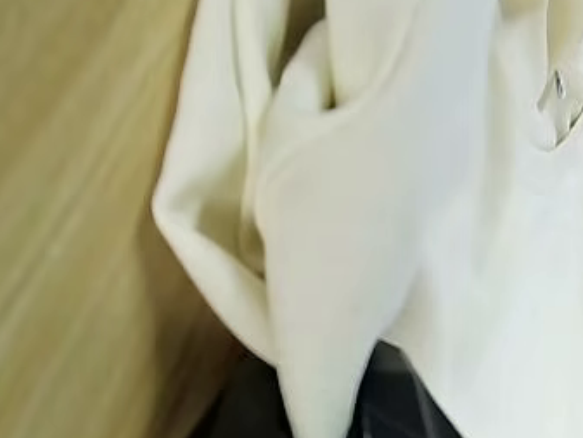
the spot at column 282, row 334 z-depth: 2.7 in
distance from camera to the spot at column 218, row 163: 3.1 in
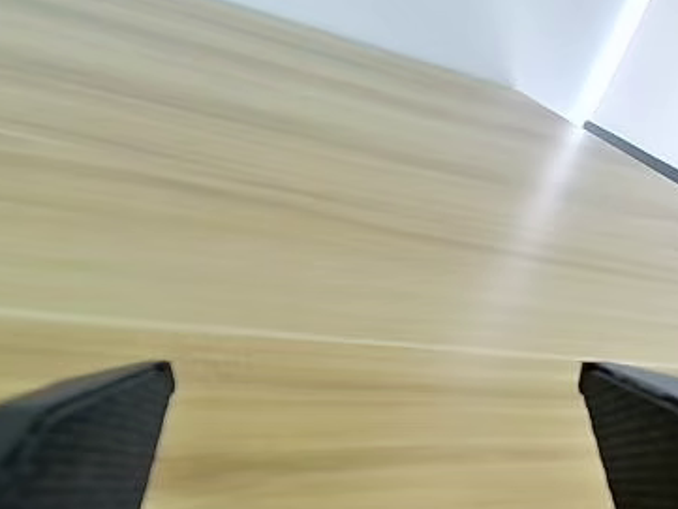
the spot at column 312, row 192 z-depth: 11.2 in
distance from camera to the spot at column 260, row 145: 12.4 in
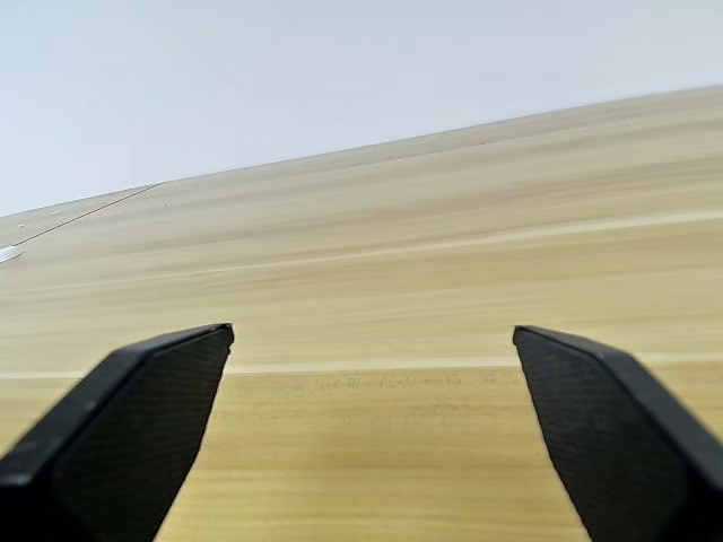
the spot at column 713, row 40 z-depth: 16.7 in
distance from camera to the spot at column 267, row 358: 7.4 in
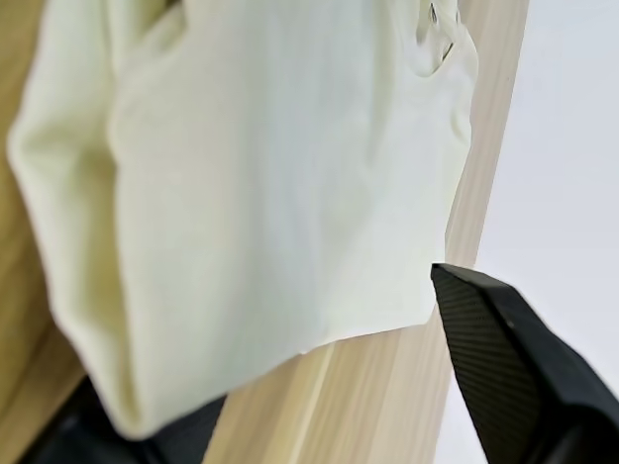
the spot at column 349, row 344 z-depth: 8.5 in
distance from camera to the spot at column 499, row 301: 2.6 in
